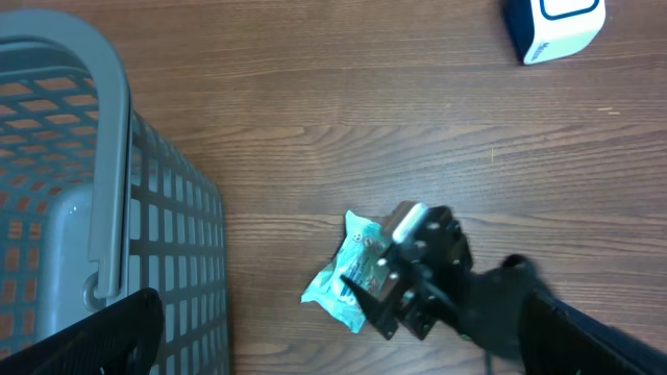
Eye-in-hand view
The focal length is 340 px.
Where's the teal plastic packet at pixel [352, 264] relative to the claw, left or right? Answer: Right
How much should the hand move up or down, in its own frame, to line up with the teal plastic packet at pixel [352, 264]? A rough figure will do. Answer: Down by 19 cm
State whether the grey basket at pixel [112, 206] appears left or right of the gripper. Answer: Left
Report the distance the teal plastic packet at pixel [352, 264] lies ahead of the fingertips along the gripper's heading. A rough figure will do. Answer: About 25 cm
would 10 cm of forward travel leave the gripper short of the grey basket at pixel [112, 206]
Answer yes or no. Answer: No
